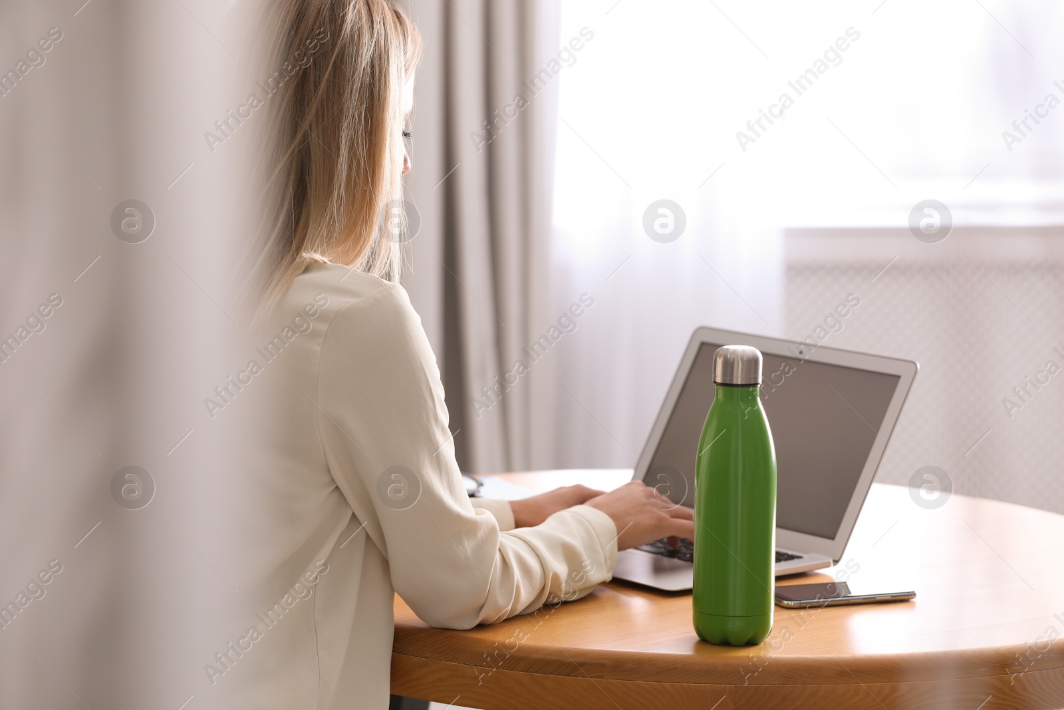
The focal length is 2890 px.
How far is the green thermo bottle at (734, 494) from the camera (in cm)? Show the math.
Edge pixels: (738, 344), (733, 645)
True span across the view ≈ 27.4 cm
Apparent span = √((738 - 733)² + (645 - 344)²) = 301 px
Depth = focal length × true span / apparent span = 2890 × 27.4 / 301 = 263.1 cm
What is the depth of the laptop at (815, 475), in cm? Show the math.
Edge pixels: (785, 339), (683, 591)
True span across the view ≈ 28.2 cm
Apparent span = √((785 - 683)² + (591 - 339)²) = 272 px
Depth = focal length × true span / apparent span = 2890 × 28.2 / 272 = 299.6 cm
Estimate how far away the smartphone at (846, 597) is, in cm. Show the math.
Edge pixels: (775, 600), (915, 592)
True span across the view ≈ 13.7 cm
Apparent span = √((915 - 775)² + (600 - 592)²) = 140 px
Depth = focal length × true span / apparent span = 2890 × 13.7 / 140 = 282.8 cm
